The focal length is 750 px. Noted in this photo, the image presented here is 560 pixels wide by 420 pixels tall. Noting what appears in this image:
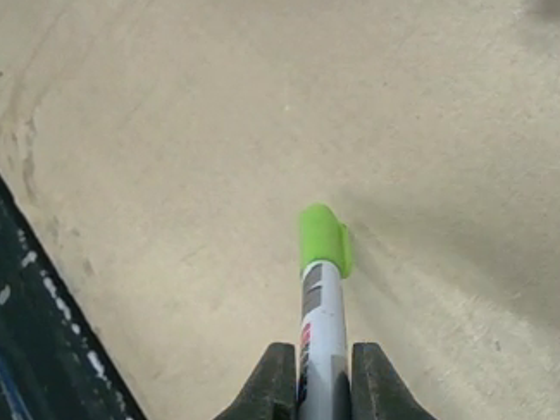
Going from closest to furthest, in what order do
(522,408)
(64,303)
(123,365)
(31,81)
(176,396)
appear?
(522,408) < (176,396) < (123,365) < (64,303) < (31,81)

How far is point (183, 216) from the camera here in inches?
11.67

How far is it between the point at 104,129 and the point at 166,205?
0.057m

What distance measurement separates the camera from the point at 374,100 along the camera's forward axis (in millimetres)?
235

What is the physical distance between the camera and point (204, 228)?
0.287m

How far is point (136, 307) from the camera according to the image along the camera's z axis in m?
0.314

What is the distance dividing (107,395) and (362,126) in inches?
6.51

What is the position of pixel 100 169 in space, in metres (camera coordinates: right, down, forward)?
(-0.078, -0.017, 0.338)

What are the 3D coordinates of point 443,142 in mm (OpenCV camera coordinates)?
(47, -19, 216)

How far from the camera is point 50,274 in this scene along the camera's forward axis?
36.1 centimetres

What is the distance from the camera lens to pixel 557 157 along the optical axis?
19.2cm

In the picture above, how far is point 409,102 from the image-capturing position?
0.741 ft

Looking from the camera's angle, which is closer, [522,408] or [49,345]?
[522,408]

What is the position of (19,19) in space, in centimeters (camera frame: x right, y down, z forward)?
(-13.1, -9.5, 39.8)

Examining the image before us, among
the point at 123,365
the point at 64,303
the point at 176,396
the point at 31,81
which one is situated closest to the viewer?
the point at 176,396

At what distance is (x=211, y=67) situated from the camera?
0.291m

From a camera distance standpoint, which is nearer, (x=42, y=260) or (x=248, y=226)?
(x=248, y=226)

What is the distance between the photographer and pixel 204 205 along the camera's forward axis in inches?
11.33

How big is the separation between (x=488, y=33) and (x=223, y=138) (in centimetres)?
11.0

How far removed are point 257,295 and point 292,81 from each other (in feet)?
0.245

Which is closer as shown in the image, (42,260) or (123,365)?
(123,365)

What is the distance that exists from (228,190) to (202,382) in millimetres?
74

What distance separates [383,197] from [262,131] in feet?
0.192
